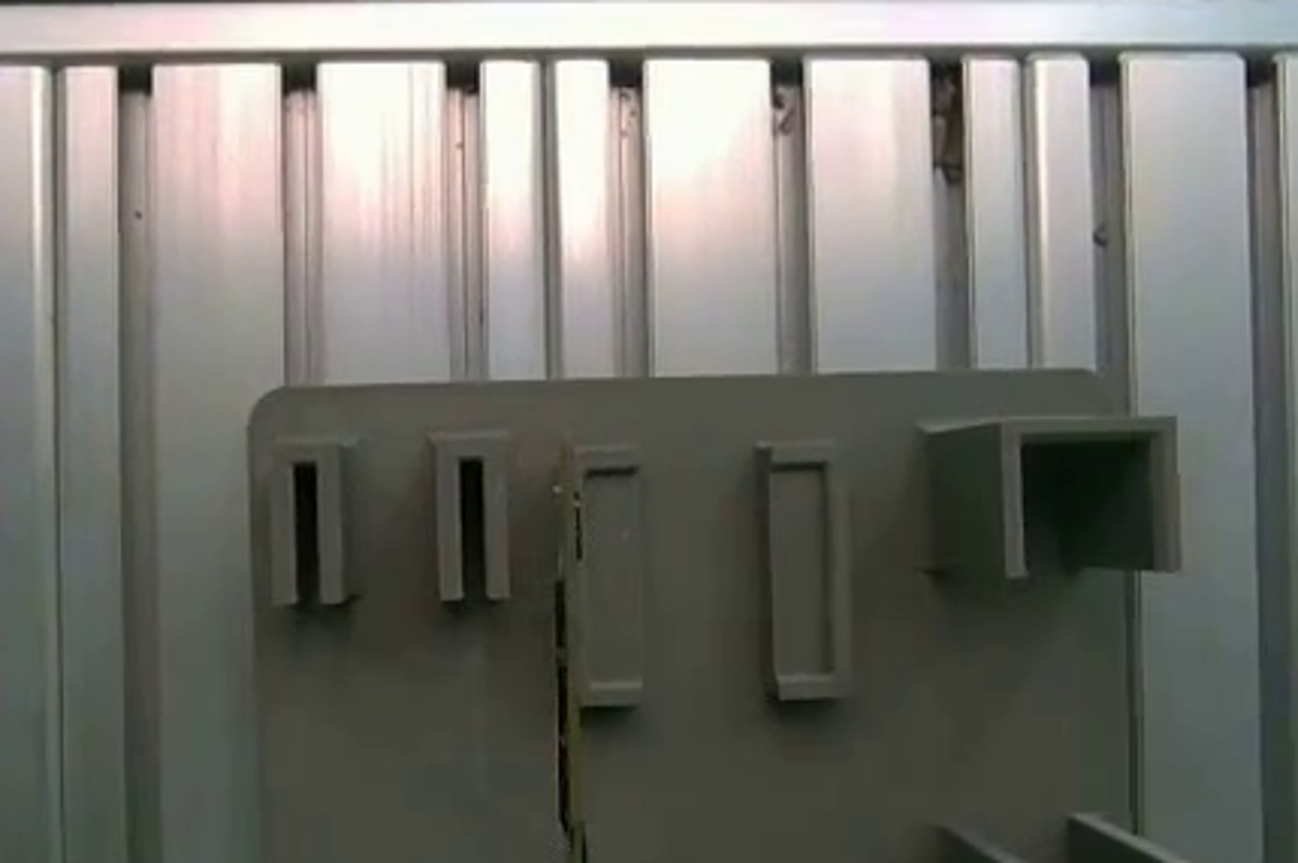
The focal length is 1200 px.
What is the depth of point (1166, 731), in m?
0.29
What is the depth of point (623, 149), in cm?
29.5
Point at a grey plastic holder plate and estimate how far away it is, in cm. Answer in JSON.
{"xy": [807, 698], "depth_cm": 28.2}
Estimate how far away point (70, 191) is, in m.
0.29
